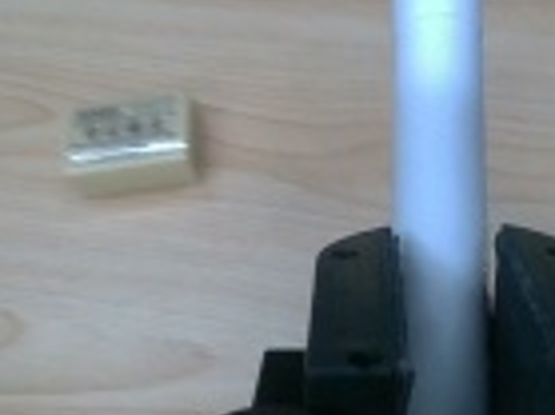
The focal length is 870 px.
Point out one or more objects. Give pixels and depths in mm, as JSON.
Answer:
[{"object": "pen", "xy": [437, 89], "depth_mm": 101}]

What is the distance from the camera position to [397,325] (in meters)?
0.081

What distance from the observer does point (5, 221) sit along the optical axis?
0.236 metres

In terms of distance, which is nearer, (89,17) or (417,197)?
(417,197)

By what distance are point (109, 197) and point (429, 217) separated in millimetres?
148

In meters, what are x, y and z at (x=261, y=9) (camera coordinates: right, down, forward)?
(-0.004, -0.057, 0.256)

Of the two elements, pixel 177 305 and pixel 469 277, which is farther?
pixel 177 305

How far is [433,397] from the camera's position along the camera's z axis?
9.1 centimetres

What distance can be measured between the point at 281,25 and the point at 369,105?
0.131ft

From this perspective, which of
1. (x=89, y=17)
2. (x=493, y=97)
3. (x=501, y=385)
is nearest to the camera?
(x=501, y=385)

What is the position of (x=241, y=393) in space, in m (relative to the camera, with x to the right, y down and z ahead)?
(-0.008, 0.042, 0.196)

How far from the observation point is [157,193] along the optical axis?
9.04 inches

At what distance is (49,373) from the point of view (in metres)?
0.209

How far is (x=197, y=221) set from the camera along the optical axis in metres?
0.223

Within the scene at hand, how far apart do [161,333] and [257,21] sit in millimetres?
97

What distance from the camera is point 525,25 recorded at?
0.766 ft

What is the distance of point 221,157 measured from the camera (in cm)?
23.1

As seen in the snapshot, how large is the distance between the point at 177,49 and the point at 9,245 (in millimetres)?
72
